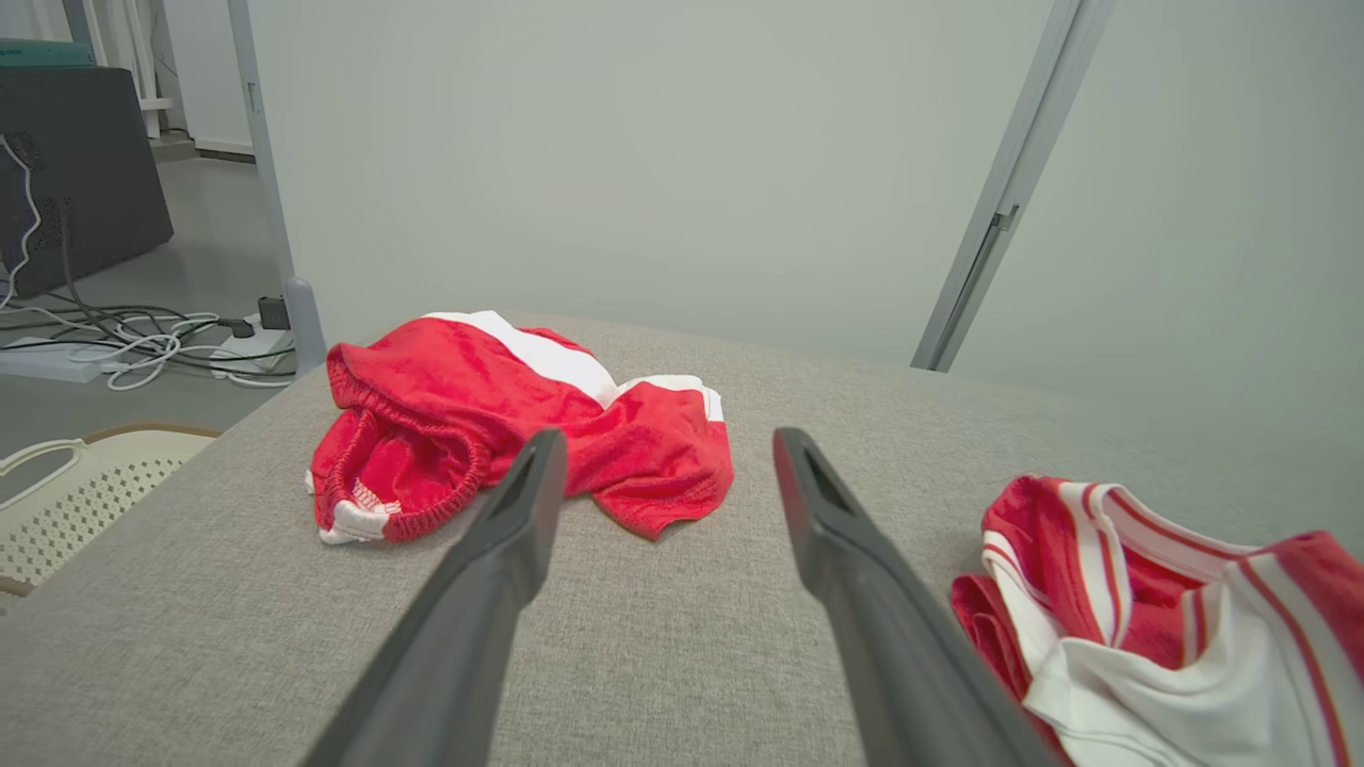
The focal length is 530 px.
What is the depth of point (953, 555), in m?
0.267
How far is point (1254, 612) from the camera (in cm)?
17.1
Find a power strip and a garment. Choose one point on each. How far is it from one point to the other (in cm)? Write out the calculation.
Power strip: at (268, 342), depth ≈ 109.5 cm
Garment: at (466, 381), depth ≈ 27.4 cm
Difference across the image ≈ 76.3 cm
Depth difference = 109.5 − 27.4 = 82.1 cm
Straight-line distance = √(difference across the image² + depth difference²) = √(76.3² + 82.1²) = 112.1 cm
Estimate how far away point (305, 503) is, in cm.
25.5
